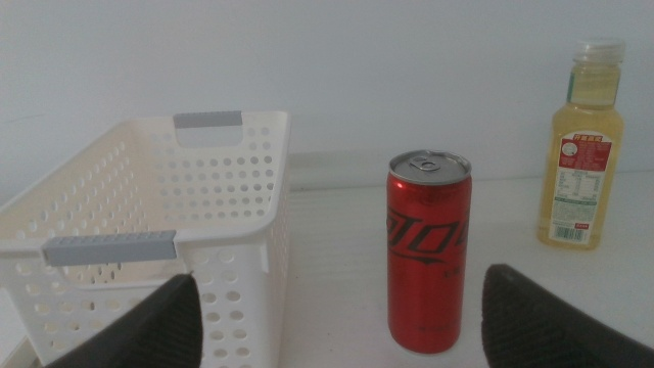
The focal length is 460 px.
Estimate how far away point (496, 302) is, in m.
0.109
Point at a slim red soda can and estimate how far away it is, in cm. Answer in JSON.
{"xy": [430, 180], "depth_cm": 28.1}
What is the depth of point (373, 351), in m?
0.367
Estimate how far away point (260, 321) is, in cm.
28.6
